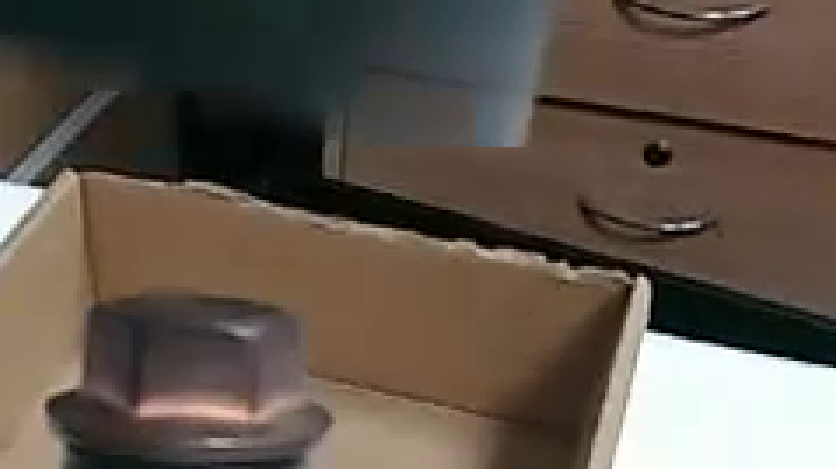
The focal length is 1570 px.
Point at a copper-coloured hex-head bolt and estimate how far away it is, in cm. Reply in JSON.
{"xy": [190, 383], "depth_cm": 12.1}
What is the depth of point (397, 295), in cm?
42.2
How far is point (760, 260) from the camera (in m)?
1.386
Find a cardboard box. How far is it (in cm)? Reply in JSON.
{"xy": [470, 369], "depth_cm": 42.5}
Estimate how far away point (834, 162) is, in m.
1.307
